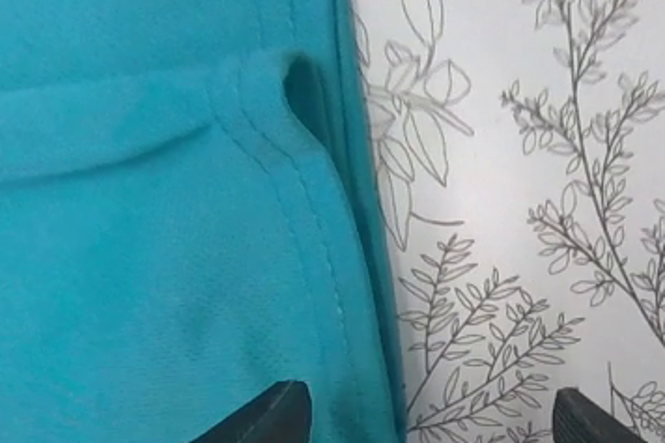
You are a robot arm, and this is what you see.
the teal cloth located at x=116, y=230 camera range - 0.168 m.
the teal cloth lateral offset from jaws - Left by 0.071 m.
